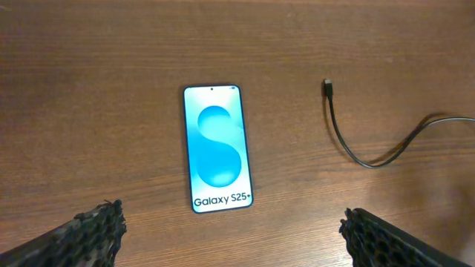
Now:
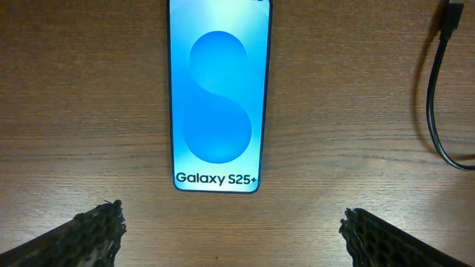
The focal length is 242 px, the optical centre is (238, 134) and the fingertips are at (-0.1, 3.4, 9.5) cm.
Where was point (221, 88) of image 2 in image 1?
[219, 137]
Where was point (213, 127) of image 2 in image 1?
[216, 162]
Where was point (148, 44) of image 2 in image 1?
[170, 117]
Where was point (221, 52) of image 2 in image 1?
[216, 116]
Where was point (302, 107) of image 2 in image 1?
[268, 144]
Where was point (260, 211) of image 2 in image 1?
[257, 224]
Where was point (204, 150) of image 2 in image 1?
[212, 178]
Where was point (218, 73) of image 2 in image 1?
[216, 128]
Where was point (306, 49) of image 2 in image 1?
[262, 111]
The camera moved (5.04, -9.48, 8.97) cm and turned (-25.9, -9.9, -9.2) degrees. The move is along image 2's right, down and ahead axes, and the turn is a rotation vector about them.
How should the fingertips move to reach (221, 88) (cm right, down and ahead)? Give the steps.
In image 1: (219, 137)
Lens distortion: small
Without the rotation = (219, 137) rotated by (25.9, 9.9, 9.2) degrees = (271, 20)
Parallax in y = 20 − 88 = -68 px
Pixels from centre = 20 − 134 = -114 px
Depth = (focal length × move down − pixels from centre × move ahead) / parallax = (242 × (-9.48) − (-114) × 8.97) / (-68) = (-2294.16 − (-1022.58)) / (-68) = -1271.58 / (-68) = 18.7 cm
Right of the camera = (x − centre x) × depth / focal length = (221 − 238) × 18.7 / 242 = -1.3 cm
Down from the camera = (y − centre y) × depth / focal length = (88 − 134) × 18.7 / 242 = -3.6 cm
Offset = (right, down, depth) − fingertips = (-1.3, -3.6, 18.7) − (-0.1, 3.4, 9.5) = (-1.2, -7.0, 9.2) cm
Between the fingers? no
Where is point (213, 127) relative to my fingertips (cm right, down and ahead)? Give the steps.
In image 1: (216, 162)
Lens distortion: small
Without the rotation = (216, 162) rotated by (25.9, 9.9, 9.2) degrees = (263, 49)
Parallax in y = 49 − 127 = -78 px
Pixels from centre = 49 − 134 = -85 px
Depth = (focal length × move down − pixels from centre × move ahead) / parallax = (242 × (-9.48) − (-85) × 8.97) / (-78) = (-2294.16 − (-762.45)) / (-78) = -1531.71 / (-78) = 19.6 cm
Right of the camera = (x − centre x) × depth / focal length = (213 − 238) × 19.6 / 242 = -2.0 cm
Down from the camera = (y − centre y) × depth / focal length = (127 − 134) × 19.6 / 242 = -0.6 cm
Offset = (right, down, depth) − fingertips = (-2.0, -0.6, 19.6) − (-0.1, 3.4, 9.5) = (-1.9, -4.0, 10.1) cm
Between the fingers? no
